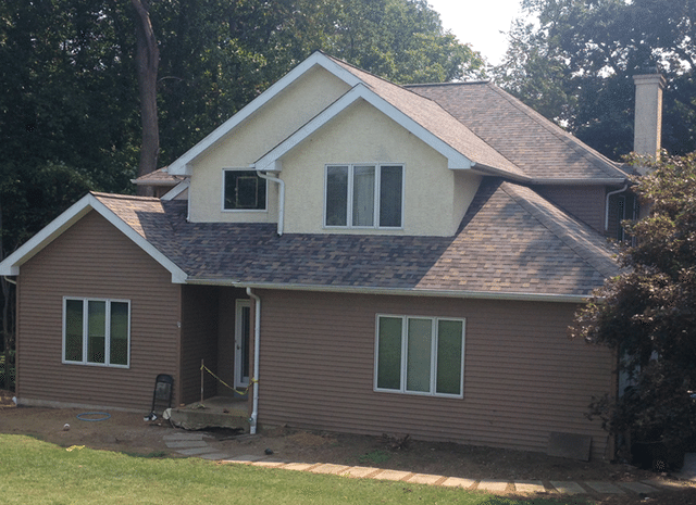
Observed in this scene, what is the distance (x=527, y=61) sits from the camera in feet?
139

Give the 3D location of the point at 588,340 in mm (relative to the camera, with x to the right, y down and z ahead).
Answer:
(3526, 1289, 10953)

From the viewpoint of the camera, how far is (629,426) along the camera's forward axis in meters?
10.6

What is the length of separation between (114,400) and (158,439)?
2749mm

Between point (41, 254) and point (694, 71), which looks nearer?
point (41, 254)

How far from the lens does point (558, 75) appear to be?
40.1 meters

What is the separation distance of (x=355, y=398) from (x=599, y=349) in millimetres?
4727

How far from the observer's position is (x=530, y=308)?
1341 centimetres

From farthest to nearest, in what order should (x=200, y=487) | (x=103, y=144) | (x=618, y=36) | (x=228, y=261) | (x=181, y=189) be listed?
(x=618, y=36)
(x=103, y=144)
(x=181, y=189)
(x=228, y=261)
(x=200, y=487)

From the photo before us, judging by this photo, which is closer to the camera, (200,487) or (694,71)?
(200,487)

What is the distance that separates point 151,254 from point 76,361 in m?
3.38

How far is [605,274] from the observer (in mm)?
12930

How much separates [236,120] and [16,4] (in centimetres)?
1450

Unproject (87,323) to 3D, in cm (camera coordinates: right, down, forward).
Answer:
(-599, 163, 1722)

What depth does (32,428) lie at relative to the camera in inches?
602

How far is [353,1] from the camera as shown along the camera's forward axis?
37.2 meters

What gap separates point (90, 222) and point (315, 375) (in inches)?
253

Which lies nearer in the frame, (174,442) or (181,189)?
(174,442)

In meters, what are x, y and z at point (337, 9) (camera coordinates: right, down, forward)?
(-0.48, -11.32, 34.78)

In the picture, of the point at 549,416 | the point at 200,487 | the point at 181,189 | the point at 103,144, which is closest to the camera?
the point at 200,487

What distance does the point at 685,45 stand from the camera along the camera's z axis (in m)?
36.2

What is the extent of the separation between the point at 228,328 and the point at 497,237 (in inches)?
270

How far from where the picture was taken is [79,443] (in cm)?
1418
